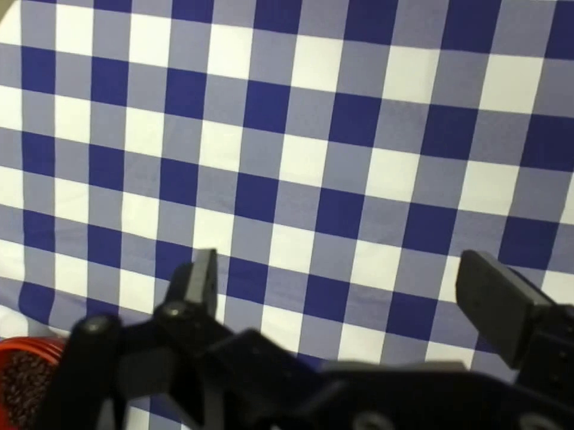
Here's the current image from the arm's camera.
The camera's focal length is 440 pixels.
Question: Estimate the camera's range to the spot at (x=281, y=360). No need to be exact.
Answer: ~91 mm

Question: Give the depth of the spot at (x=332, y=60) relative to the camera. No need to be exact.
Answer: ~394 mm

Question: What's the z-distance of the spot at (x=466, y=242) from the camera? No need to be exact.
Answer: ~412 mm

Question: If you stretched a string from the spot at (x=281, y=360) straight to the spot at (x=332, y=60), how long would it be? No need to be exact.
Answer: ~349 mm

Question: How distant is the spot at (x=496, y=208) from the spot at (x=442, y=149)? No need to be exact.
Answer: ~71 mm

Question: The spot at (x=435, y=47) — depth? No need to be exact.
Answer: ~381 mm

Question: How far from the camera would you say the spot at (x=201, y=133) is? No need to be exact.
Answer: ~426 mm

Question: Tell me how far into the scene the spot at (x=442, y=149) sits, measured from the camera. No need to be exact.
Answer: ~397 mm

